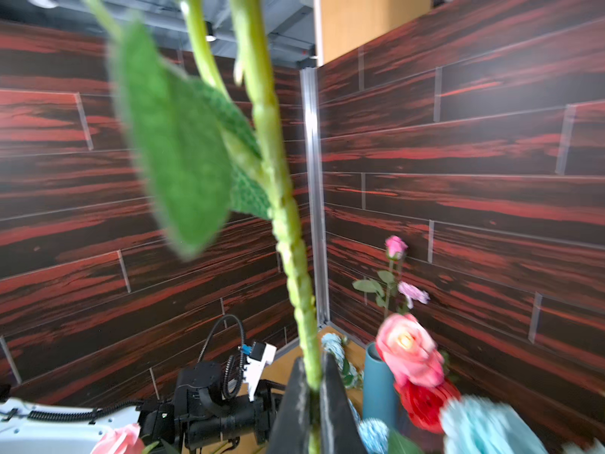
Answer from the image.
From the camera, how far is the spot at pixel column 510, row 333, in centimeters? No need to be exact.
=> Looking through the camera, the spot at pixel column 510, row 333 is about 57cm away.
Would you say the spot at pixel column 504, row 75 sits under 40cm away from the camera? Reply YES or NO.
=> NO
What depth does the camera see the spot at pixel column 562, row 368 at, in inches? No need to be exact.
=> The spot at pixel column 562, row 368 has a depth from the camera of 20in.
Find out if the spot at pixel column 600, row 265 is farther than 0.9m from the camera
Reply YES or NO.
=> NO
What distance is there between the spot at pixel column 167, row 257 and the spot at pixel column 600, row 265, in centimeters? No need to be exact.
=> The straight-line distance between the spot at pixel column 167, row 257 and the spot at pixel column 600, row 265 is 95cm.
